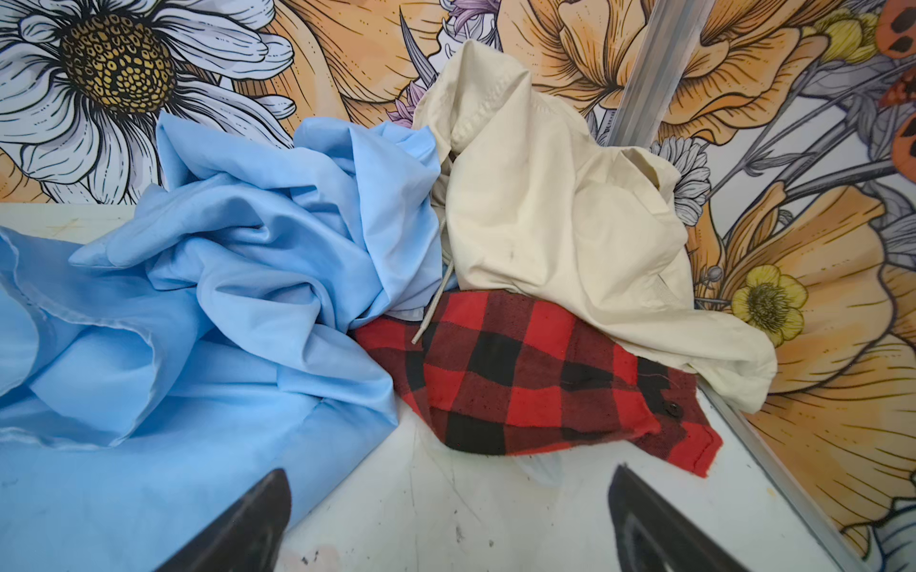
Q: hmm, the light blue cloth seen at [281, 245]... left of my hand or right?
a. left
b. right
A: a
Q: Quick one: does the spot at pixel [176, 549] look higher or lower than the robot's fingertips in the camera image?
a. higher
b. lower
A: b
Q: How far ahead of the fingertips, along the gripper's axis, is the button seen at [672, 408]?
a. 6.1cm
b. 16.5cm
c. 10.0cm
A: c
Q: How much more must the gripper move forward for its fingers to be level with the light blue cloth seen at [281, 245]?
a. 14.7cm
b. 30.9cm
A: a
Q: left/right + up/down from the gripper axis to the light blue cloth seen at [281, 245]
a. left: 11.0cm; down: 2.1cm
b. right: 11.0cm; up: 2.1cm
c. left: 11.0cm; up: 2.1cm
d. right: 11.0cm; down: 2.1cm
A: c
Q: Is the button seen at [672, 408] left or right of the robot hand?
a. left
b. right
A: b
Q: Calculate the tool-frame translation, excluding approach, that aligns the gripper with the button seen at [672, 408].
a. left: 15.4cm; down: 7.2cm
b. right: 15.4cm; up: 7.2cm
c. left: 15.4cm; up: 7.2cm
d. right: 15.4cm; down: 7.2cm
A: d
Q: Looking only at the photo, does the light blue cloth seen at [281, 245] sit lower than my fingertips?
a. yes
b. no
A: b
